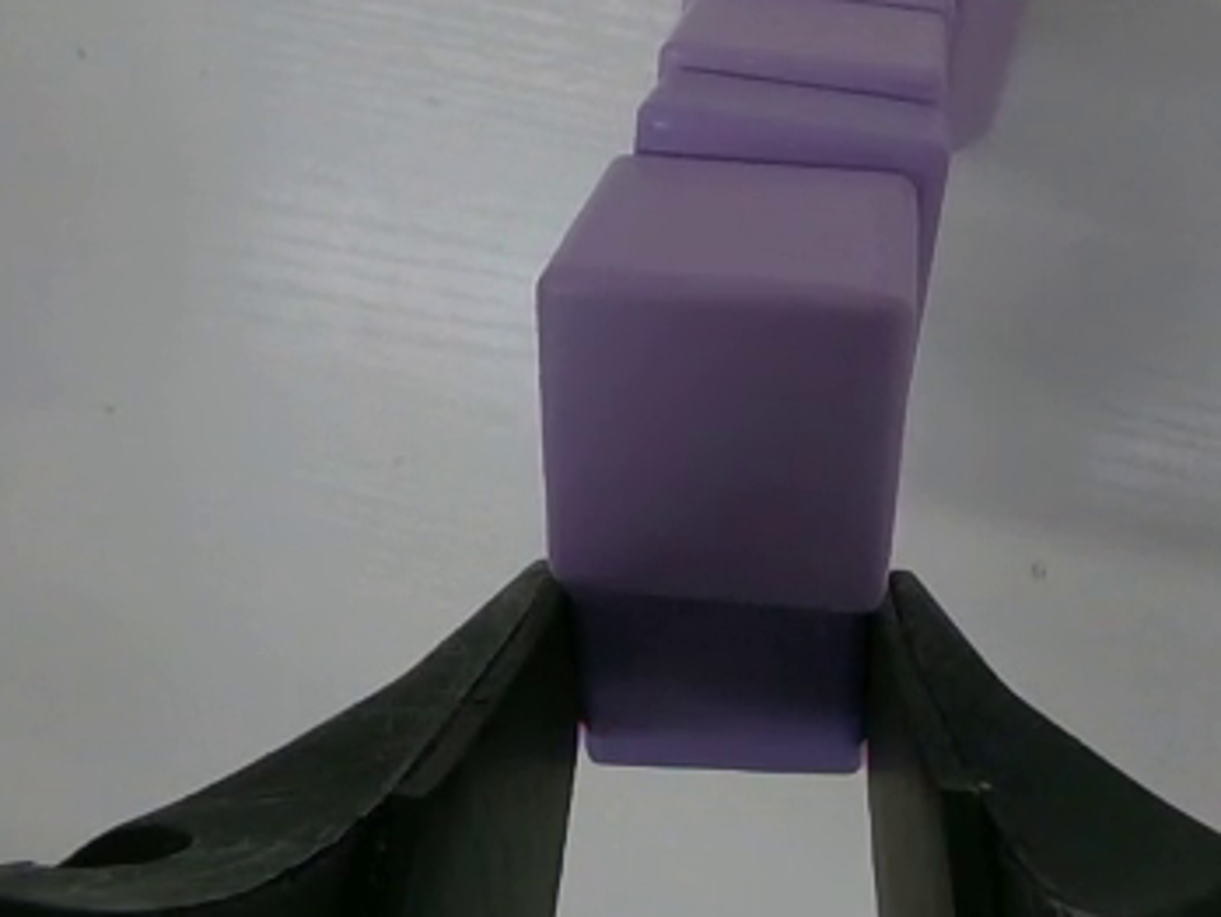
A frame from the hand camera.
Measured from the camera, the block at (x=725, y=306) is eleven centimetres away.
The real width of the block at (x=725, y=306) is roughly three centimetres.
